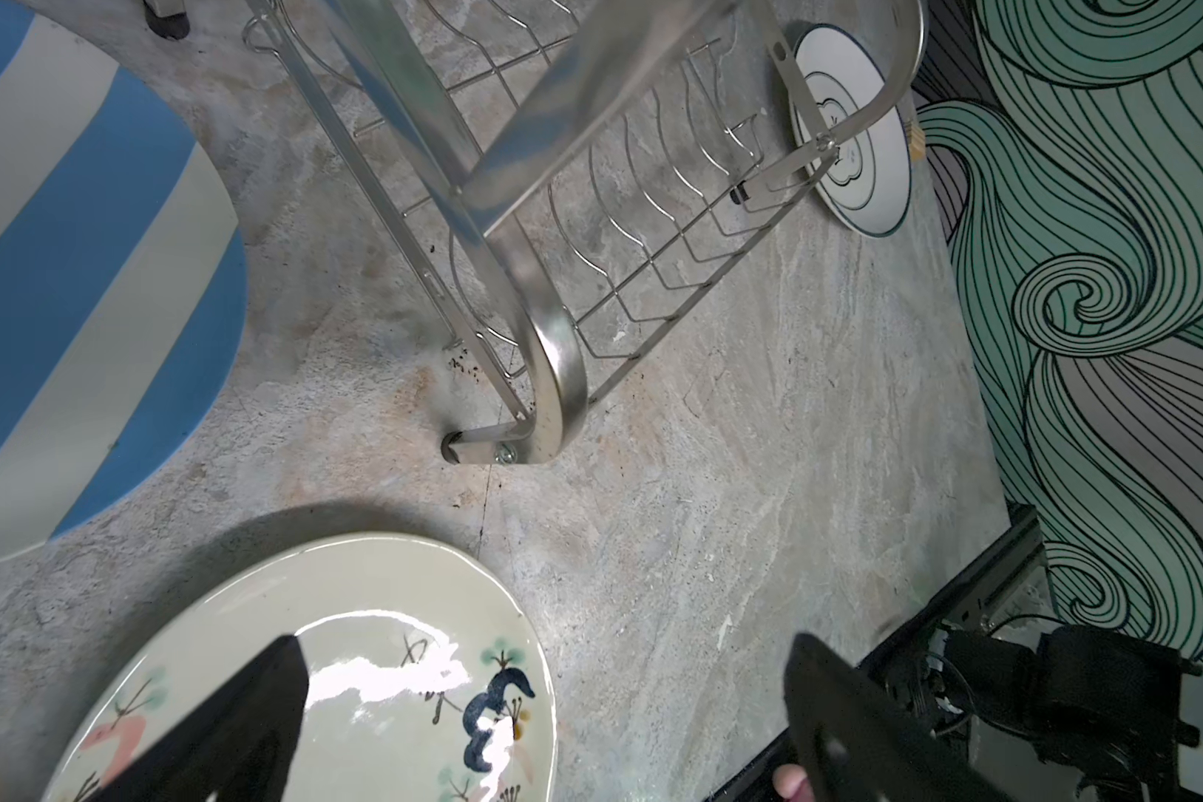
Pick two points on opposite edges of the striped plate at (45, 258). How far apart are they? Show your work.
Real size ≈ 18.7 cm
Opposite edges: (45, 18), (45, 540)
Size in the image = 540 - 18 = 522 px
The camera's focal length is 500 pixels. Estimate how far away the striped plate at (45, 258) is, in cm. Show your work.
Distance from the camera = focal length × real size / size in the image = 500 × 18.7 / 522 = 17.9 cm
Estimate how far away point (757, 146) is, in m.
0.436
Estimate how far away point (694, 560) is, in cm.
34.0
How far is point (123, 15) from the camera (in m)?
0.217
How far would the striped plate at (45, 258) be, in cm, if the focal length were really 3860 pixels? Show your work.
Distance from the camera = focal length × real size / size in the image = 3860 × 18.7 / 522 = 138.3 cm
